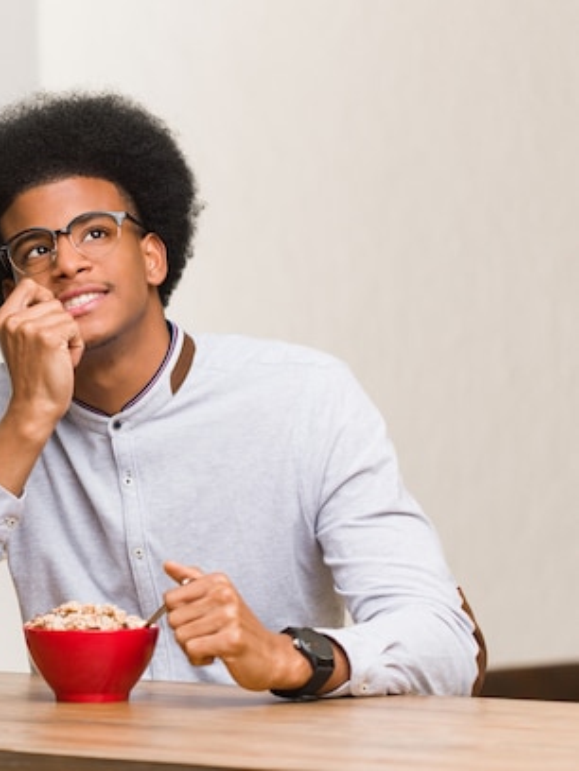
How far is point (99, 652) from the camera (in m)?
2.592
